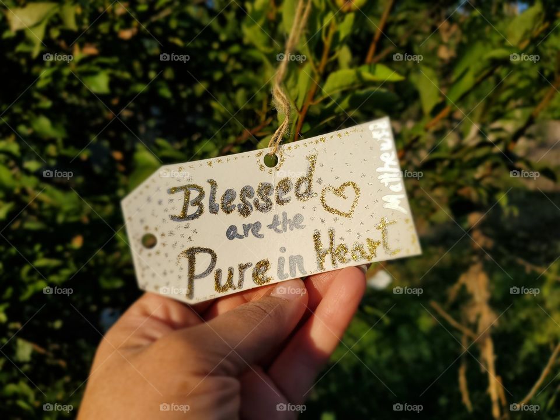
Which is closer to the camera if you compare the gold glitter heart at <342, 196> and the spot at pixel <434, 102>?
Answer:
gold glitter heart at <342, 196>
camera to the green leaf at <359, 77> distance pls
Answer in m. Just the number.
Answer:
0.257
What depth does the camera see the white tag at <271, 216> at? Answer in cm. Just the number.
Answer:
24.9
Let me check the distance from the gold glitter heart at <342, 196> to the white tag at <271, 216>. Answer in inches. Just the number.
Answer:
1.4
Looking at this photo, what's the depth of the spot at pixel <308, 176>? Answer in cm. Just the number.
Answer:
24.7
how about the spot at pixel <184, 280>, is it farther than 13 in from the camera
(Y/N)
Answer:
N
